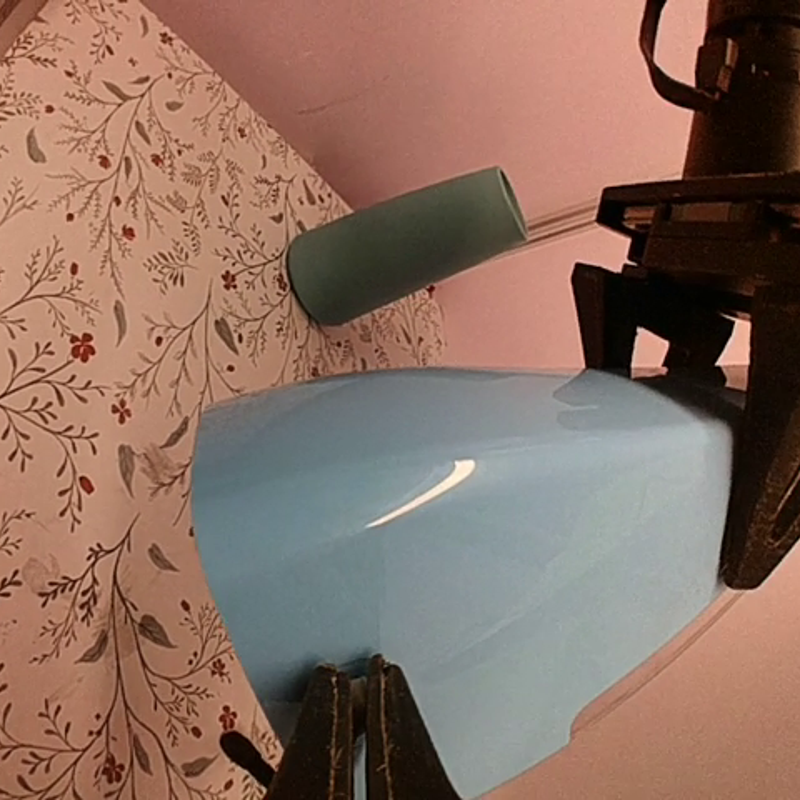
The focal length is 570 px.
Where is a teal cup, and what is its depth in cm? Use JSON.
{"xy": [379, 254], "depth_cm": 48.6}
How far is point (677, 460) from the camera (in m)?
0.107
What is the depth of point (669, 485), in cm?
10.7
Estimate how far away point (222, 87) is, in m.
0.505
